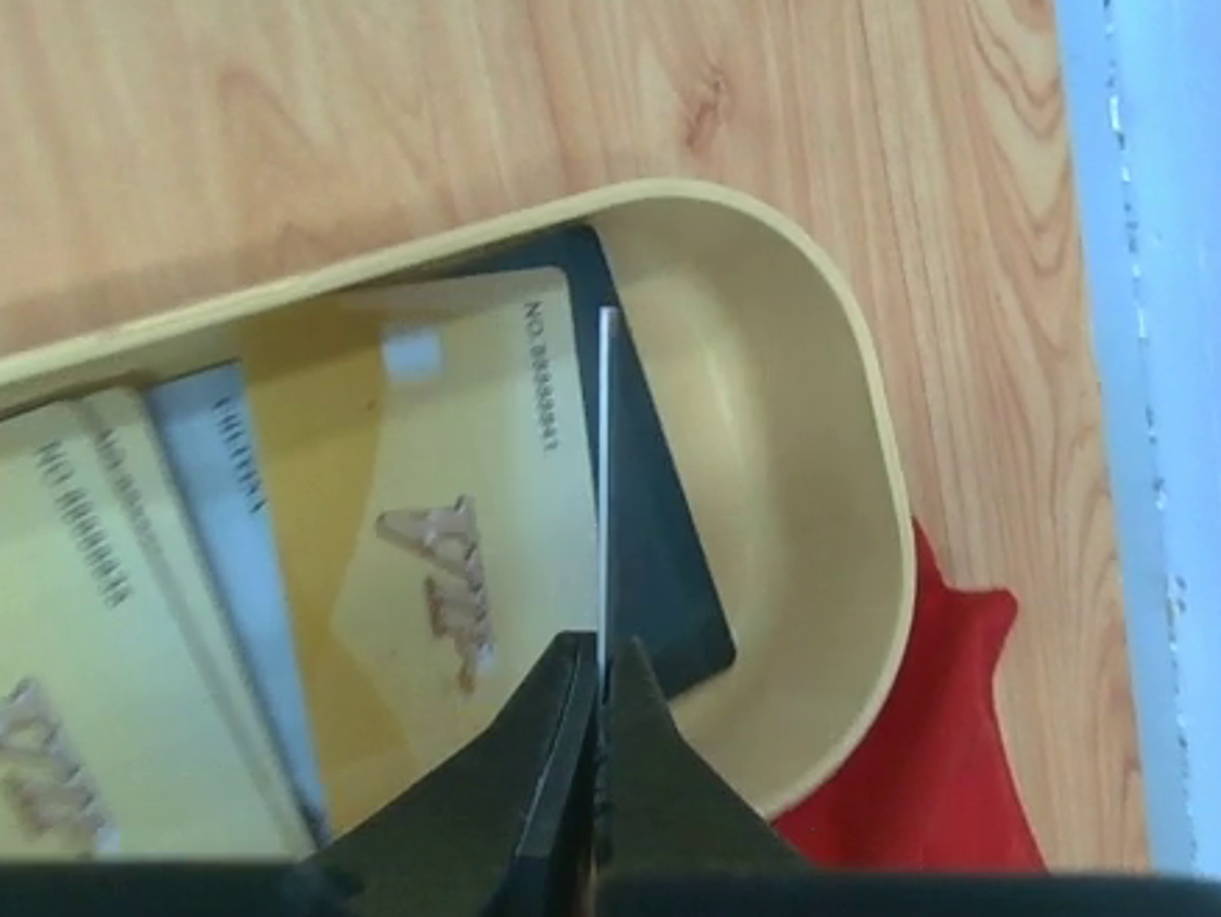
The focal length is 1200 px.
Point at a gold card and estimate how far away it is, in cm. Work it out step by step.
Location: (413, 383)
Endpoints: (284, 571), (594, 513)
Size in the image = √((594 − 284)² + (571 − 513)²) = 315 px
Actual size ≈ 5.3 cm
Depth = focal length × actual size / size in the image = 1200 × 5.3 / 315 = 20.2 cm
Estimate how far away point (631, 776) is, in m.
0.10
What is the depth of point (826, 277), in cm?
19.7
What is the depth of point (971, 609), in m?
0.25
